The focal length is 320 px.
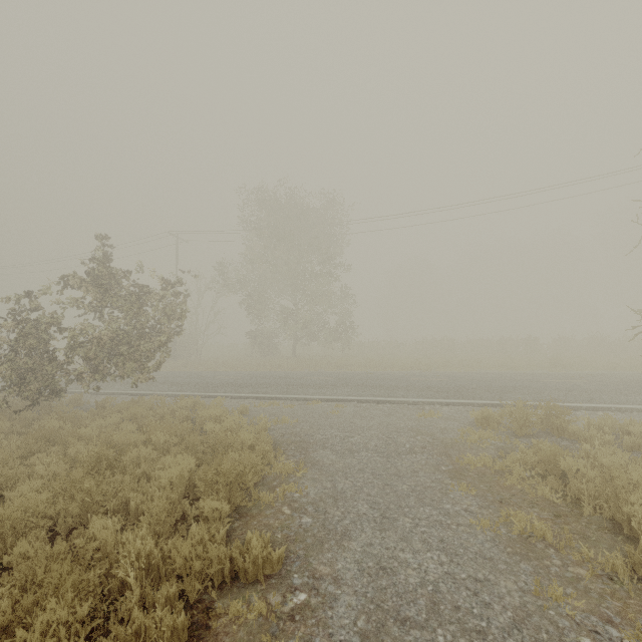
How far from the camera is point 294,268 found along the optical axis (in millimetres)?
25312

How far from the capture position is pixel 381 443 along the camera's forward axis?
7273mm

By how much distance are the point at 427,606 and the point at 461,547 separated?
3.53 feet

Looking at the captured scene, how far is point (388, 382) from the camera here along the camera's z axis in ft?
44.1

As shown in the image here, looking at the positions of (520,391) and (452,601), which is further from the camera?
(520,391)

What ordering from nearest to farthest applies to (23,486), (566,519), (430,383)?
1. (566,519)
2. (23,486)
3. (430,383)

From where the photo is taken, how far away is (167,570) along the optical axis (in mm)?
3551

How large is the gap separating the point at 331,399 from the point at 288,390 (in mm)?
2228

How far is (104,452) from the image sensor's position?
5.68 m

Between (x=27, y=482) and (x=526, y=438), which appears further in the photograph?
(x=526, y=438)

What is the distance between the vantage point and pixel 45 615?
2510 mm

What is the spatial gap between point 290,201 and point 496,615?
88.1 feet

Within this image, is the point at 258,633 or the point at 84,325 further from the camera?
the point at 84,325

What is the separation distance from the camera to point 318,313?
28094 millimetres

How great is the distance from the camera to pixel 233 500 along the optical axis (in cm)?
484

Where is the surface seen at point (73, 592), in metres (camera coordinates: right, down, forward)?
(-2.19, 2.40, 2.84)

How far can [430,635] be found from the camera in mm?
2814

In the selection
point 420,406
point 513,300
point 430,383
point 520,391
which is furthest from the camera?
point 513,300

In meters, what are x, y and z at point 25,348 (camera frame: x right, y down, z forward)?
(-9.71, 0.91, 10.55)

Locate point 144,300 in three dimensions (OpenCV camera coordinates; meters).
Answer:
(-6.96, -0.81, 12.70)
